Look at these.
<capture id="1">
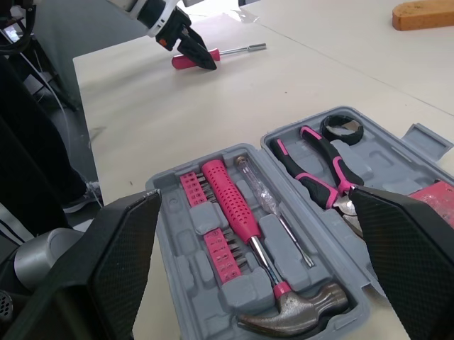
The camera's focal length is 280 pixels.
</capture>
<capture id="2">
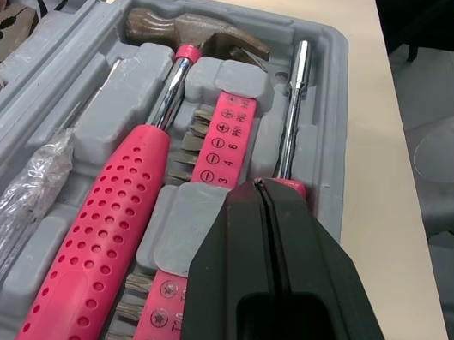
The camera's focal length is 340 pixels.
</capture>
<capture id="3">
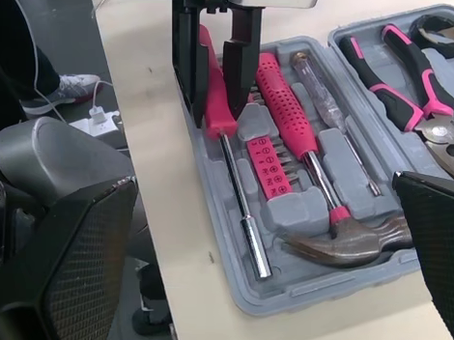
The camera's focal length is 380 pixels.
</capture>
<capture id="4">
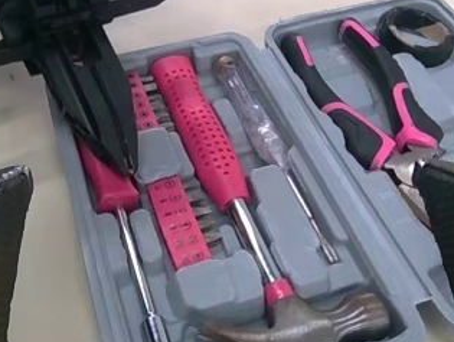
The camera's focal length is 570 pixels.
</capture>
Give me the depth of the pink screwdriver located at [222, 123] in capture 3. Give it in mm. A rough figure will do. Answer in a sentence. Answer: The z-distance from the camera to the pink screwdriver located at [222, 123] in capture 3 is 232 millimeters.
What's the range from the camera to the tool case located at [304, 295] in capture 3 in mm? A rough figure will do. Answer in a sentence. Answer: From the look of it, the tool case located at [304, 295] in capture 3 is 198 millimeters from the camera.
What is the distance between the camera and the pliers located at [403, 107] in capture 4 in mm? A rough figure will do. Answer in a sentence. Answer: The pliers located at [403, 107] in capture 4 has a depth from the camera of 298 millimeters.
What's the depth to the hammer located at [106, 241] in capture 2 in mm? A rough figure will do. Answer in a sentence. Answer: The distance between the lens and the hammer located at [106, 241] in capture 2 is 95 millimeters.
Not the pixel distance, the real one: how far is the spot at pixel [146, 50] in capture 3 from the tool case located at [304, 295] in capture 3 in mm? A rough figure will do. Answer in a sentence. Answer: The 3D distance between the spot at pixel [146, 50] in capture 3 and the tool case located at [304, 295] in capture 3 comes to 253 millimeters.
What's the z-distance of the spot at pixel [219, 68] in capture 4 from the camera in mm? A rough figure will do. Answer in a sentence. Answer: From where the picture was taken, the spot at pixel [219, 68] in capture 4 is about 322 millimeters away.
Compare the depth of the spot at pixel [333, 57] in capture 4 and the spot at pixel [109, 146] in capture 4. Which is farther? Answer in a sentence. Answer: Between the spot at pixel [333, 57] in capture 4 and the spot at pixel [109, 146] in capture 4, the greater distance from the camera belongs to the spot at pixel [333, 57] in capture 4.
